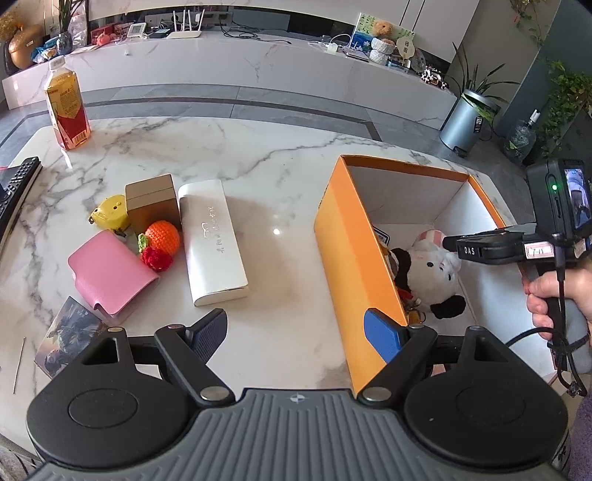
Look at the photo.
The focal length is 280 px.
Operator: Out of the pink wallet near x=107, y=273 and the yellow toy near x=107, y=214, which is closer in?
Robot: pink wallet
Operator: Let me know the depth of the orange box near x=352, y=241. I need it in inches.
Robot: 9.7
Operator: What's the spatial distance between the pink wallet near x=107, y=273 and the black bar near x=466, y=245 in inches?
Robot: 13.7
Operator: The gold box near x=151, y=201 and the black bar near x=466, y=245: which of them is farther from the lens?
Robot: gold box
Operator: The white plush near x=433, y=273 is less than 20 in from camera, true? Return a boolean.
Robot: True
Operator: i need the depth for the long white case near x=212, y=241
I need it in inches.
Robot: 11.1
